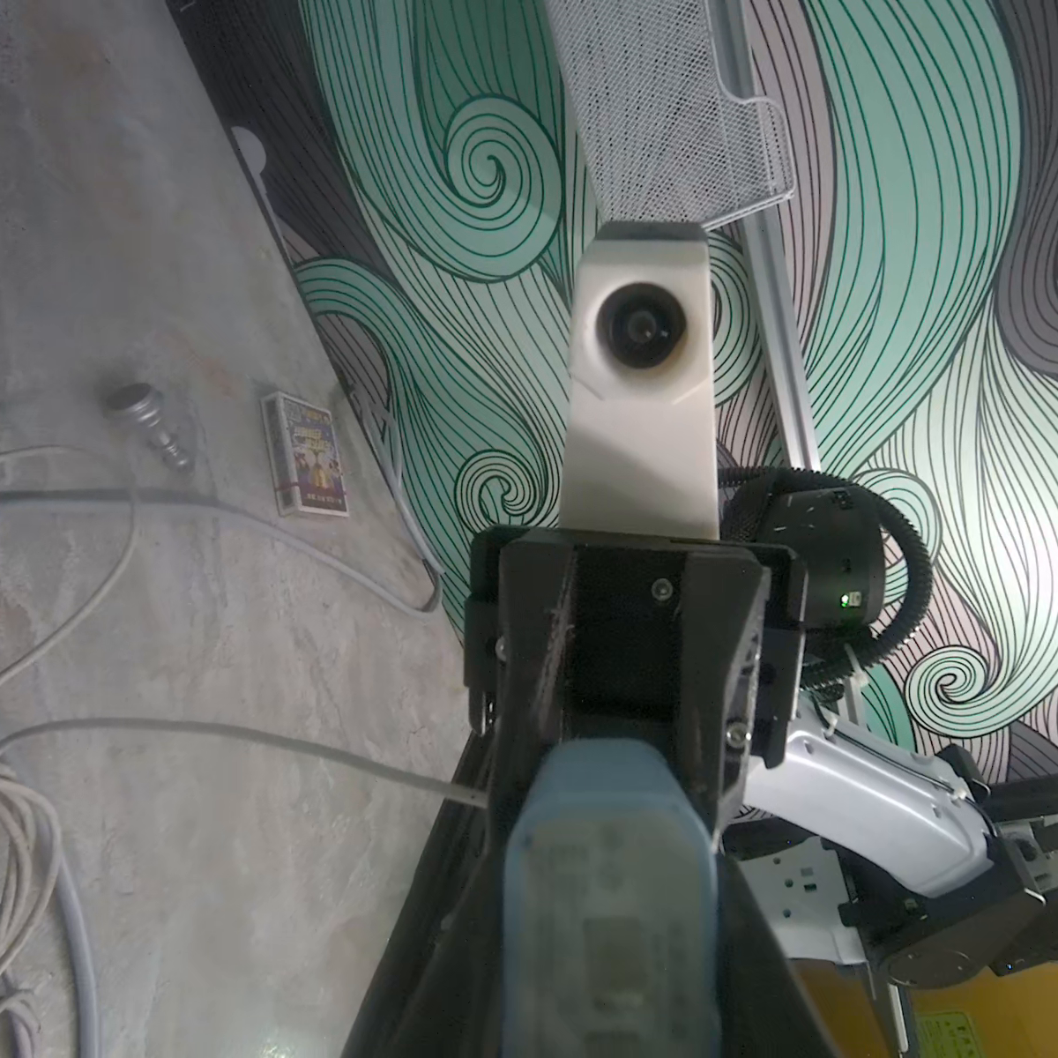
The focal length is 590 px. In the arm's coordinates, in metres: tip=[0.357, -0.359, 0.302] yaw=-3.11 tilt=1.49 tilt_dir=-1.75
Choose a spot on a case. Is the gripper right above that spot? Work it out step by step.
Case: at (613, 897)
Spot straight below the gripper: left of the picture
Error right in the picture ≈ -0.012 m (measured parallel to the ground, though from here the point appears right of the landing spot)
Error up in the picture ≈ -0.008 m
Picture right, in the arm's axes = (cos(yaw), sin(yaw)) = (cos(-3.11), sin(-3.11)) = (-1.000, -0.032)
Picture up, in the arm's axes = (-sin(yaw), cos(yaw)) = (0.032, -1.000)
Move = error right × picture right + error up × picture up = -0.012 × (-1.000, -0.032) + (-0.008) × (0.032, -1.000) = (0.012, 0.008) m
Goal = tip + move = (0.357, -0.359) + (0.012, 0.008) = (0.369, -0.351) m
Distance to move = √(0.012² + 0.008²) = 0.014 m
Lined up (within 0.02 m)? 0.014 < 0.02, so yes
